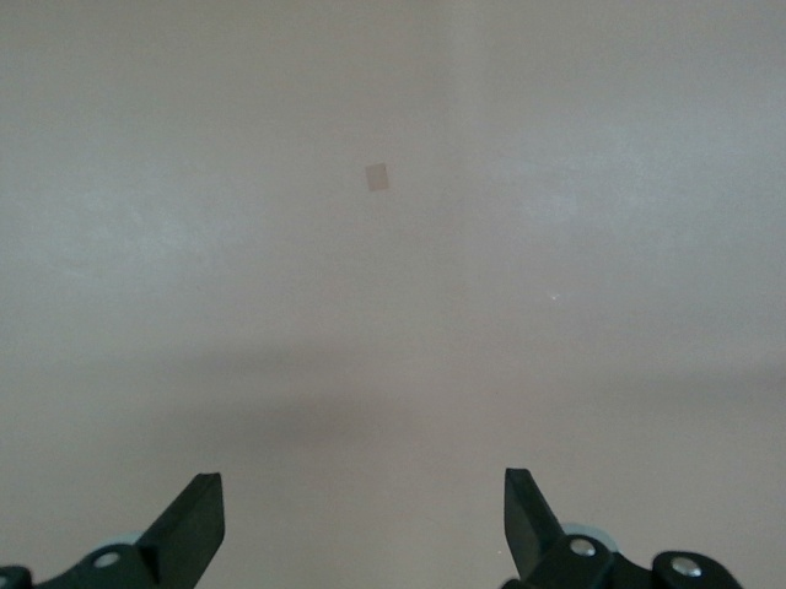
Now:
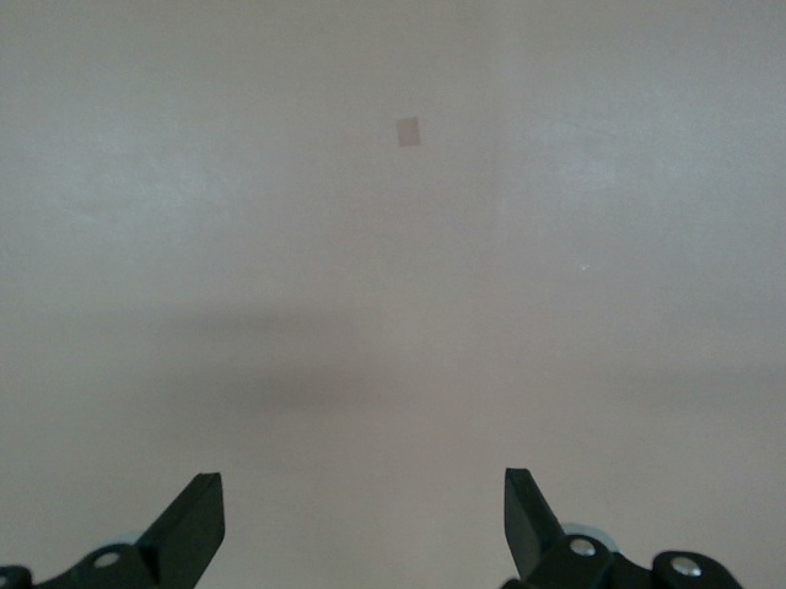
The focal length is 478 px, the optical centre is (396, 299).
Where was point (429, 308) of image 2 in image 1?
[406, 344]
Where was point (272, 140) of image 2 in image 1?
[248, 191]
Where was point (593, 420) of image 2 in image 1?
[576, 447]
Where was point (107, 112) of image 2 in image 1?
[92, 173]
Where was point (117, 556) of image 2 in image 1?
on the gripper
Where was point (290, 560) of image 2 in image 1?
out of view
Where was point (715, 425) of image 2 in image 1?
[696, 445]
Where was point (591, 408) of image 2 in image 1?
[572, 435]
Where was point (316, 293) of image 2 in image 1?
[296, 335]
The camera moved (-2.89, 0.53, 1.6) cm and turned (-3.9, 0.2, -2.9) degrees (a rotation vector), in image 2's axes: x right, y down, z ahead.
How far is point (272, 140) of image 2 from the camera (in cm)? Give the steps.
Match in image 1: (248, 191)
Lens distortion: small
Corrected for the turn = (248, 191) rotated by (3.9, -0.2, 2.9) degrees = (250, 148)
Parallax in x = 250 - 272 = -22 px
Pixels from centre = 250 - 396 = -146 px
Depth = (focal length * move right - pixels from centre * move ahead) / parallax = (478 * (-2.89) - (-146) * 1.6) / (-22) = (-1381.42 - (-233.6)) / (-22) = -1147.82 / (-22) = 52.2 cm
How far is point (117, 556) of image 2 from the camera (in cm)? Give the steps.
Match in image 1: it moves with the camera, so can't triangulate
Estimated depth ~ 10.4 cm
